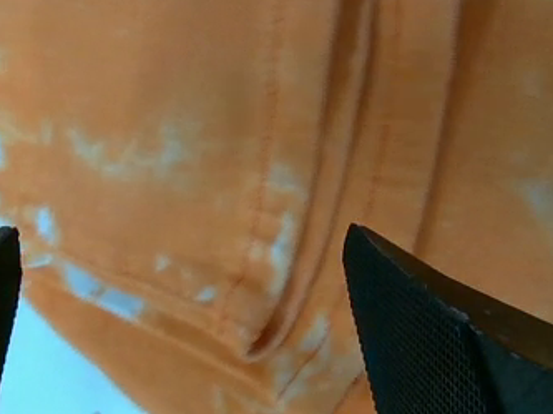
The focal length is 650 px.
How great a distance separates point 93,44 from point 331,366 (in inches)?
4.80

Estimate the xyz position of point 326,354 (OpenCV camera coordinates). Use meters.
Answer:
(0.013, 0.040, 0.186)

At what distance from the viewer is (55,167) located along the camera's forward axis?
0.22m

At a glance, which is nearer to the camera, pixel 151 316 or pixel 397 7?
pixel 397 7

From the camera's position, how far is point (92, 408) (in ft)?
0.95

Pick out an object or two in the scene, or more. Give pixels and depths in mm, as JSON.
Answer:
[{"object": "folded hem", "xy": [356, 118], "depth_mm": 174}]

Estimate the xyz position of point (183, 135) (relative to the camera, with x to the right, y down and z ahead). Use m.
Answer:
(-0.028, -0.022, 0.196)

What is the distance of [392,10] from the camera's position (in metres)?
0.16

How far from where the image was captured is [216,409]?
0.21 meters

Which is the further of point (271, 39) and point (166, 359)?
point (166, 359)

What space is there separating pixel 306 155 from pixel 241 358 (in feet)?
0.21

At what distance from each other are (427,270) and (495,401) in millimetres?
40

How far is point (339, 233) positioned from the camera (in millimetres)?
181

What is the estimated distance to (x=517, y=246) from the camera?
0.16 m

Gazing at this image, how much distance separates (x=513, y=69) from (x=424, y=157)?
0.03 meters

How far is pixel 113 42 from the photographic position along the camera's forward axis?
198mm

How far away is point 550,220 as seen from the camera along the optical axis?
0.524 feet
